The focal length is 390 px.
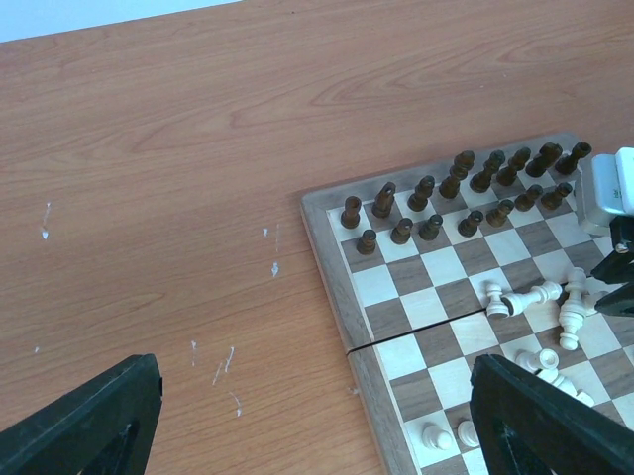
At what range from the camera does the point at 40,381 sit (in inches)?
11.98

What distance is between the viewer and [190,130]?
413mm

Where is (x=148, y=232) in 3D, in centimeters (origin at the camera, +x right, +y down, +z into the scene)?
(-15.5, -0.7, 36.2)

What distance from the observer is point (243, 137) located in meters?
0.411

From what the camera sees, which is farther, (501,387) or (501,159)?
(501,159)

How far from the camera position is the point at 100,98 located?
1.413 ft

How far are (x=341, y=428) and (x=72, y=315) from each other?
242 millimetres

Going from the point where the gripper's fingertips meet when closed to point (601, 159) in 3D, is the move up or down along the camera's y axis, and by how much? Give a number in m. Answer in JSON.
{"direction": "up", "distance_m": 0.079}

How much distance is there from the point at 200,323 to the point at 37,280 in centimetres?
15.4

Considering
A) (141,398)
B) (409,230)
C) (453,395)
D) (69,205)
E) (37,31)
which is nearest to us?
(141,398)

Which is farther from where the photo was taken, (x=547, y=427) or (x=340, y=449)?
(x=340, y=449)

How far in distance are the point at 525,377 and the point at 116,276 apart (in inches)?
13.53

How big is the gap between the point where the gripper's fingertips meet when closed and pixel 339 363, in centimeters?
23.0

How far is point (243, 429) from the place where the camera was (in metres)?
0.293

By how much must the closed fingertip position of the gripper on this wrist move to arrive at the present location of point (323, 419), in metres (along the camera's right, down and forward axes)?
(0.007, 0.104, 0.201)

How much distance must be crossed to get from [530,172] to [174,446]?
0.385m

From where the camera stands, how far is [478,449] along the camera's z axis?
26.7cm

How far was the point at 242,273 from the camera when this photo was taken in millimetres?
346

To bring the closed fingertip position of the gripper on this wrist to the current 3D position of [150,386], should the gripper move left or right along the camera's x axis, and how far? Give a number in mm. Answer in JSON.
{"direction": "left", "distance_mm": 39}

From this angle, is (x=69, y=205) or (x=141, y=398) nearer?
(x=141, y=398)

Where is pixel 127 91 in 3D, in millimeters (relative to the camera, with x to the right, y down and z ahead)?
(-211, -168, 436)

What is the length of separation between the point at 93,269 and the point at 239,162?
16.9cm

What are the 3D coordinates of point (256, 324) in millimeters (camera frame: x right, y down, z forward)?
(-48, 71, 327)

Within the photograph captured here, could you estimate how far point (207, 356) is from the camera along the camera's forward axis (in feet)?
1.034

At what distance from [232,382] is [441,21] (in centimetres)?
49.4

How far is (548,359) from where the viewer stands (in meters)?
0.266

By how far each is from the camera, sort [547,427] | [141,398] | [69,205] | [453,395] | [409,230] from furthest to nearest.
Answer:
[69,205] > [409,230] > [453,395] > [141,398] > [547,427]
